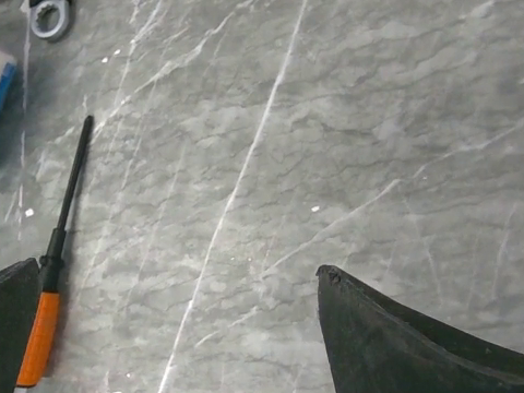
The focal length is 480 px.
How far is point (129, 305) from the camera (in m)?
0.31
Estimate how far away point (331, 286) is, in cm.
13.2
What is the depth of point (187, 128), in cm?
30.5
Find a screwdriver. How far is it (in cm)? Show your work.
Position in the image: (50, 260)
Endpoints: (30, 385), (74, 157)
Size in the image = √((74 − 30)² + (385 − 157)²) = 232 px
True size ≈ 15.5 cm
Distance = focal length × true size ÷ size in the image = 480 × 15.5 ÷ 232 = 32.1 cm
